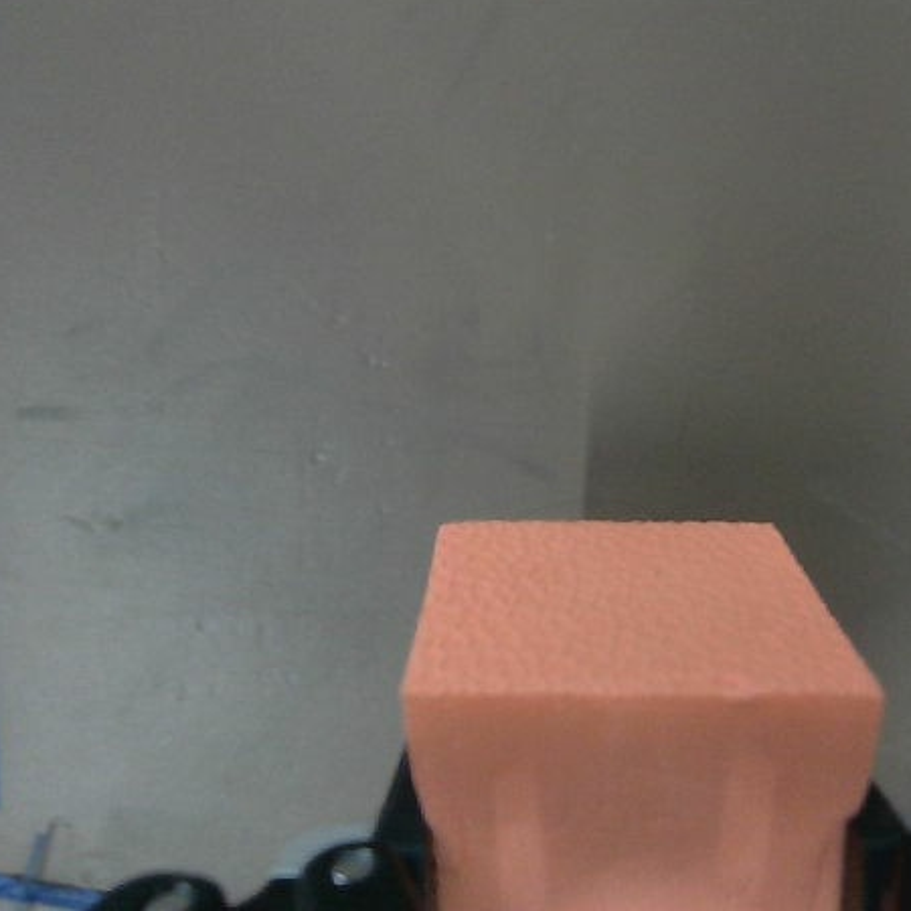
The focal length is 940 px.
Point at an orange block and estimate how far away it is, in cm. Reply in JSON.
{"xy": [646, 709], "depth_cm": 11.5}
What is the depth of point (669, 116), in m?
0.198
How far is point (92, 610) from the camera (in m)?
0.216
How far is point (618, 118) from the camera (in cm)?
19.8
